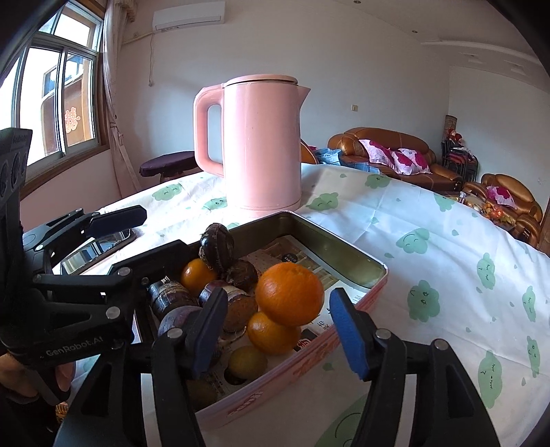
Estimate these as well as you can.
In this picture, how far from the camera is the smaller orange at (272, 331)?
134 mm
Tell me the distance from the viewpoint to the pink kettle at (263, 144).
286 mm
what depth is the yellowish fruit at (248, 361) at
128 mm
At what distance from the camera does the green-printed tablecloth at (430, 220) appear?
280 mm
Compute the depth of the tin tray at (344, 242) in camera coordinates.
202 mm
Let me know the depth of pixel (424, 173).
2211 mm
